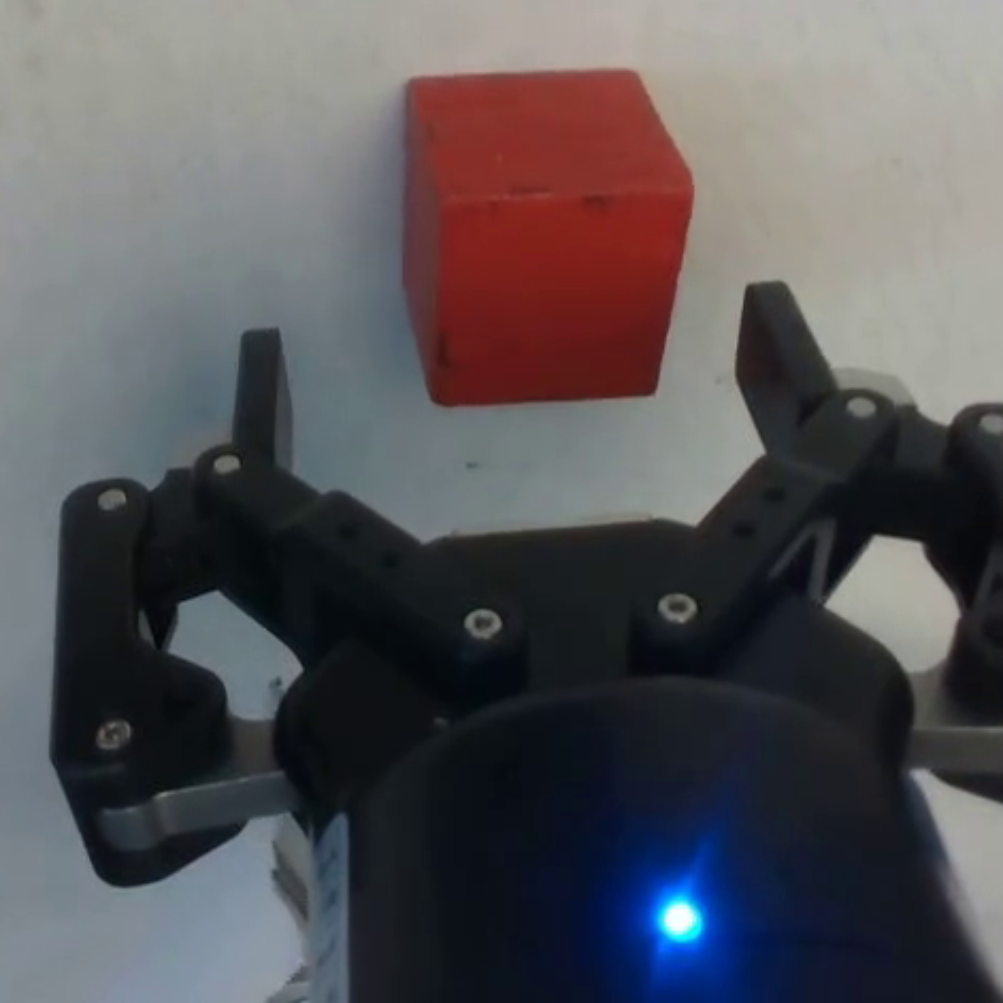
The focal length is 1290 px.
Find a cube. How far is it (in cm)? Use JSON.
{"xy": [548, 188], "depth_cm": 24.0}
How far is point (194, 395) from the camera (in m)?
0.326
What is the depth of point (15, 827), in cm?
44.9
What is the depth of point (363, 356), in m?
0.323
